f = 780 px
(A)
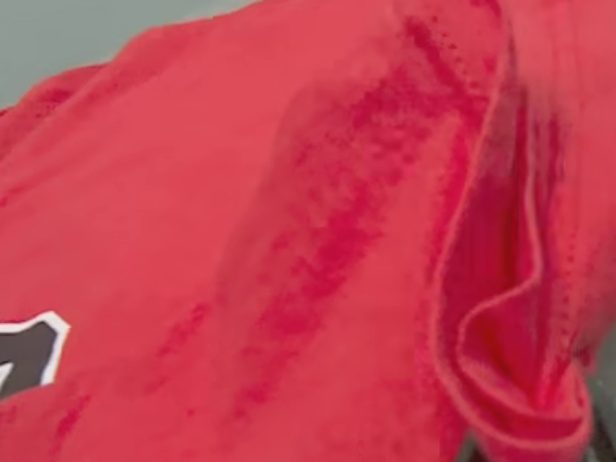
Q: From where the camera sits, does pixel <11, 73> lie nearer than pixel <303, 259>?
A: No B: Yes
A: A
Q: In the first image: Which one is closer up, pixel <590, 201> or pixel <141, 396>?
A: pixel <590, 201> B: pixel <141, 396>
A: A
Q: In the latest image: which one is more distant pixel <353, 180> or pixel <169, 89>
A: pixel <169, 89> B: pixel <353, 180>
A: A
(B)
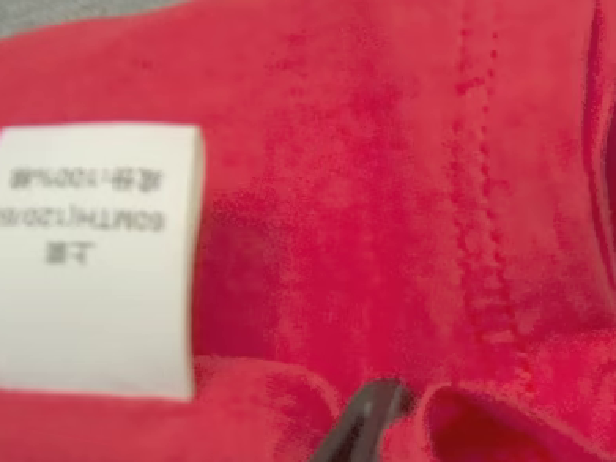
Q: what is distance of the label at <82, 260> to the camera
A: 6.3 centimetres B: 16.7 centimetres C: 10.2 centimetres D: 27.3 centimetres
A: C
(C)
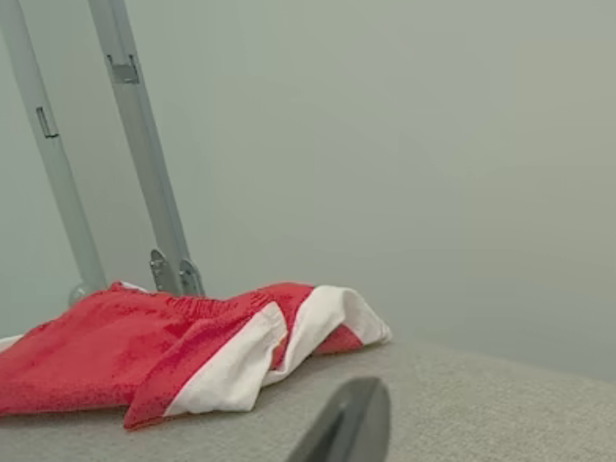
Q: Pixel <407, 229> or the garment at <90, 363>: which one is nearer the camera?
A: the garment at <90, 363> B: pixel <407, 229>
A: A
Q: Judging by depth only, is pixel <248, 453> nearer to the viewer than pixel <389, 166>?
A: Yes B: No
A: A
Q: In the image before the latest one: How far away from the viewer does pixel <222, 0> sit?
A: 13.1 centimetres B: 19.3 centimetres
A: A
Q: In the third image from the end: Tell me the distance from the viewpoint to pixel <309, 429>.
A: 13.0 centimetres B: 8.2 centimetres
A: A
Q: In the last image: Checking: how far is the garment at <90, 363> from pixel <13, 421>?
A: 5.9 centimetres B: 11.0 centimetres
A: A
